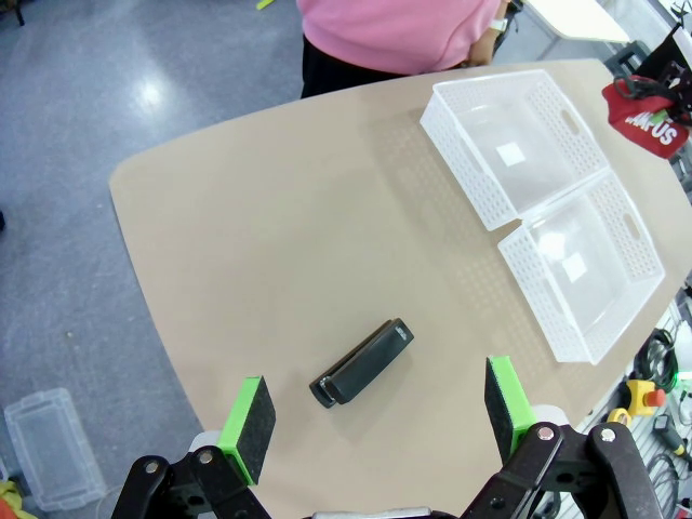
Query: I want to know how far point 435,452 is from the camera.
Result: 0.415m, roughly.
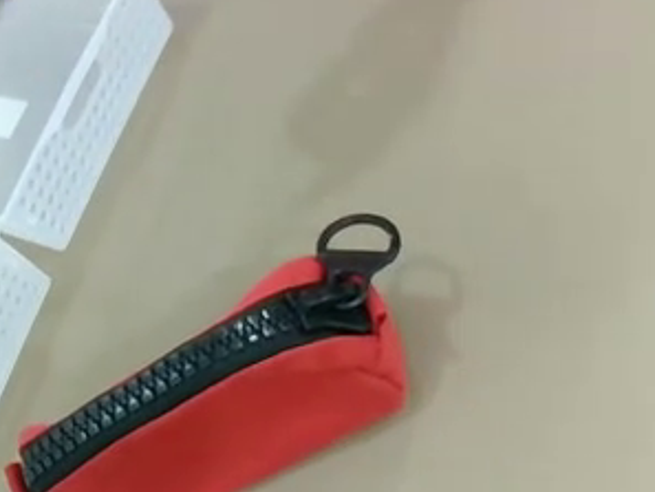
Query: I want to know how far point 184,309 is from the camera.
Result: 0.484m, roughly.
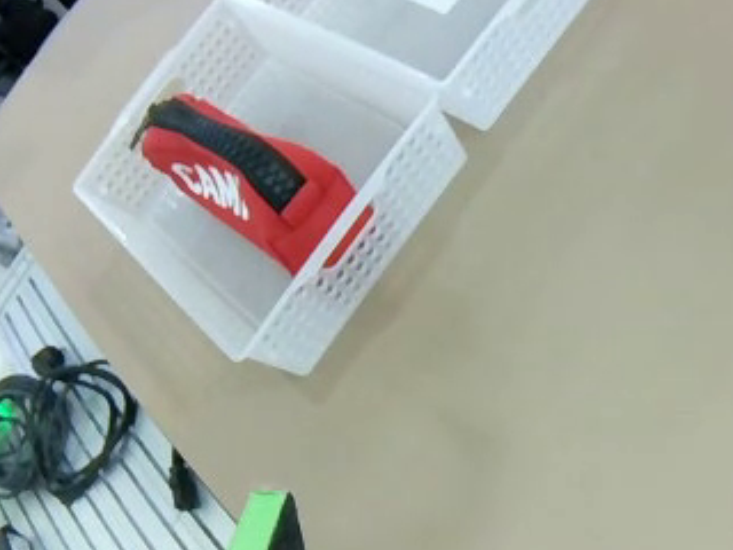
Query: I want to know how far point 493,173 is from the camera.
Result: 0.564m, roughly.
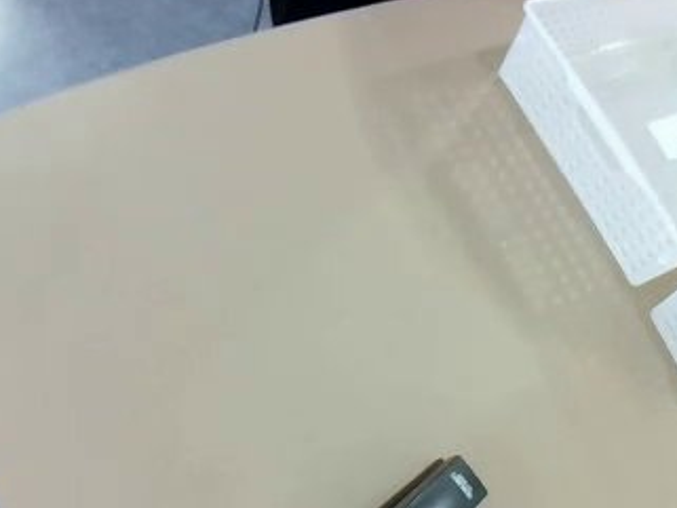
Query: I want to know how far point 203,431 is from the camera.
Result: 0.412m, roughly.
